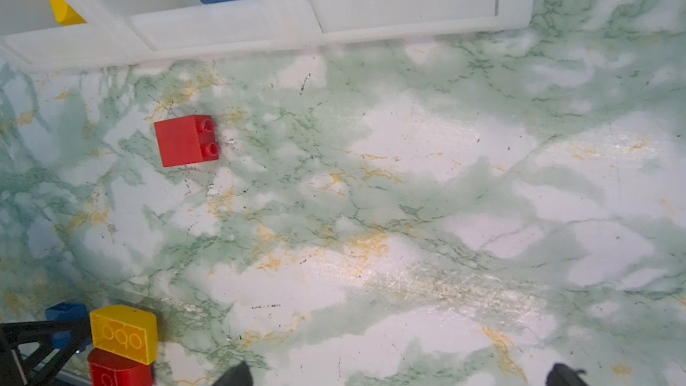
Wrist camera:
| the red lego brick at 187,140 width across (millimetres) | 41 |
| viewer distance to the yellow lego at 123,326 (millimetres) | 284 |
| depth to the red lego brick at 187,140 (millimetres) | 240 |
